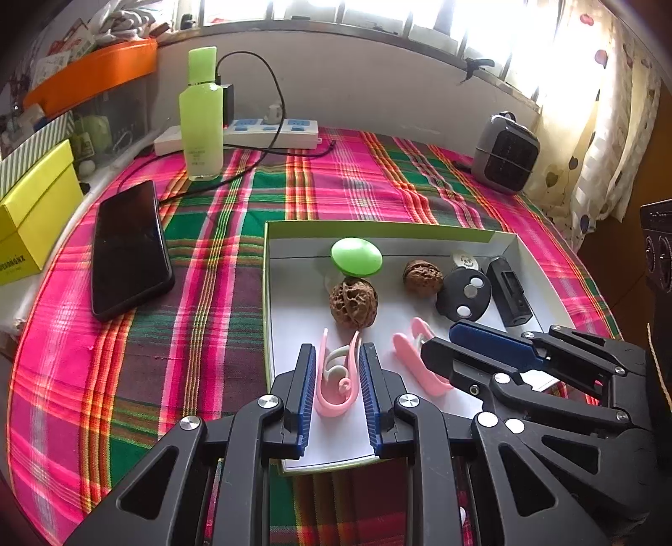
(1) From where this photo was taken, how far away is the white tray at (420, 233)?
Solution: 7.6 in.
(2) From where this photo was taken, how far away is the point at (360, 441)?
Solution: 4.7 in.
(3) From where this photo was taken, how far away is the point at (399, 170)?
Solution: 13.0 in.
(4) From where this photo was taken, how far away is the point at (490, 209)?
Solution: 12.4 in.
(5) From where this photo was taken, how far away is the point at (224, 339)?
Solution: 5.6 in.
